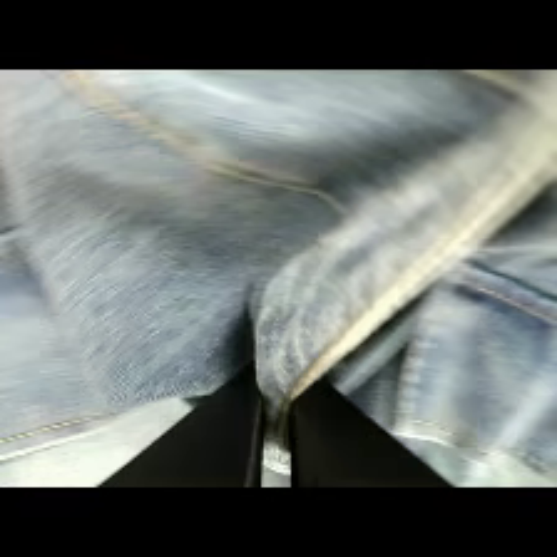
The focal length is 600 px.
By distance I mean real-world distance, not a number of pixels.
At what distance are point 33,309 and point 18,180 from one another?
0.150 ft

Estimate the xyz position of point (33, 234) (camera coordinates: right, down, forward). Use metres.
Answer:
(-0.079, -0.018, 0.207)

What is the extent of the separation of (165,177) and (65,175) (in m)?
0.034

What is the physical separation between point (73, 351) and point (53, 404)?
21mm

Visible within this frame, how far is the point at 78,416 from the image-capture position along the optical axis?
0.220m

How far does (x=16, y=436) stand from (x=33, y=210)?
0.082 m

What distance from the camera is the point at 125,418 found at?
0.224 meters

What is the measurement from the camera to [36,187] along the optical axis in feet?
0.672

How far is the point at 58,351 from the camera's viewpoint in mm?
217

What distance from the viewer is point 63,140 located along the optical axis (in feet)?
0.663

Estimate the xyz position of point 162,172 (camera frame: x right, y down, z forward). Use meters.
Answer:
(-0.033, -0.040, 0.205)

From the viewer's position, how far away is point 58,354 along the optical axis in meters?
0.217

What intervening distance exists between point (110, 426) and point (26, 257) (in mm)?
70

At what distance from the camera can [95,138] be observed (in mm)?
203

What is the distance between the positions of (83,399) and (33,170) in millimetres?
84

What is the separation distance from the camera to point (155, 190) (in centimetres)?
20.5

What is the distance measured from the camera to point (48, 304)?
21.2 cm

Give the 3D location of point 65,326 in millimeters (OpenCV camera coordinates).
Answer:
(-69, 14, 213)
